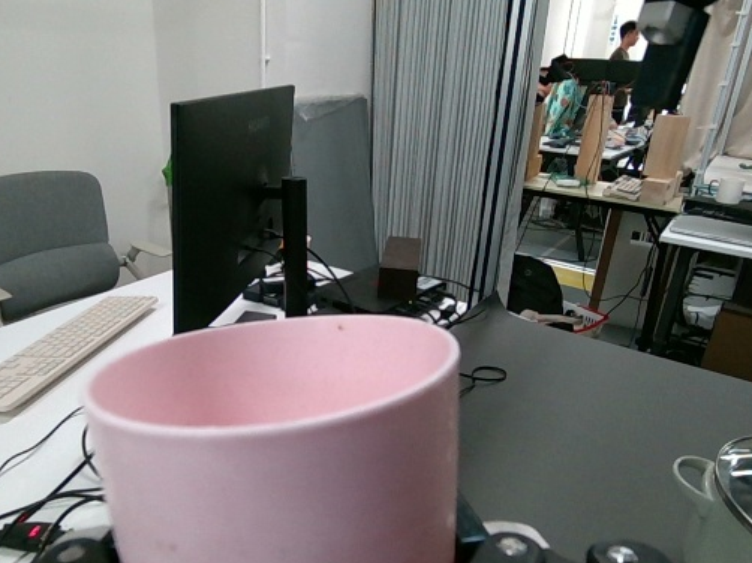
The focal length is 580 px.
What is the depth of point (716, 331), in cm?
259.4
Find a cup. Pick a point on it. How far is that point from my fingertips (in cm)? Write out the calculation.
Where the fingertips would meet: at (309, 511), depth ≈ 16.4 cm
Cup: at (279, 454), depth ≈ 8.2 cm
Ahead = object depth − fingertip depth = 8.2 − 16.4 = -8.2 cm
Right of the fingertips ≈ 0.1 cm
Down from the fingertips ≈ -3.9 cm
Distance = √(ahead² + right² + down²) = √((-8.2)² + 0.1² + (-3.9)²) = 9.1 cm
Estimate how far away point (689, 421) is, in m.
0.925
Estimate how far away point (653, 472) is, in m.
0.802
